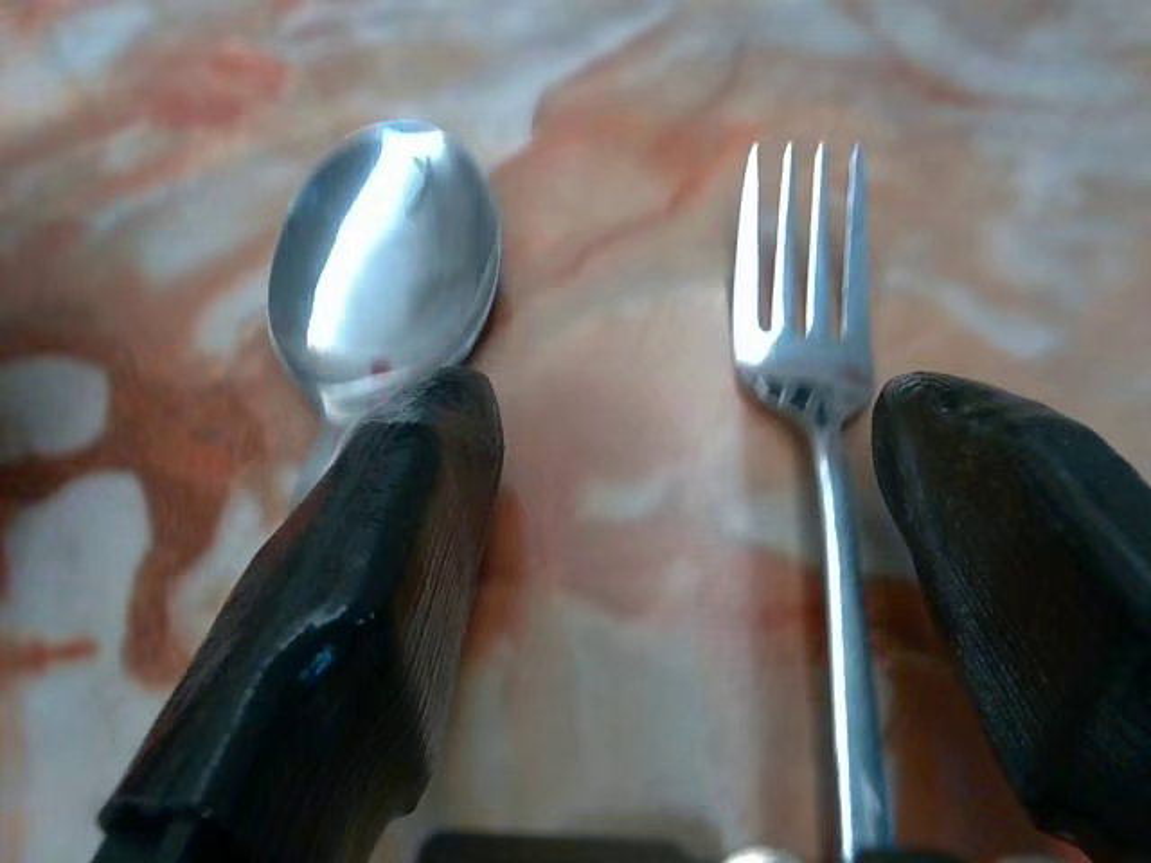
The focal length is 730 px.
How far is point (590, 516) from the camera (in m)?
0.108
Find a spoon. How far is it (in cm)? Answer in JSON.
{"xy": [380, 250], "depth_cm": 12.5}
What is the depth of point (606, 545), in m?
0.106
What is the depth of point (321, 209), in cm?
12.8
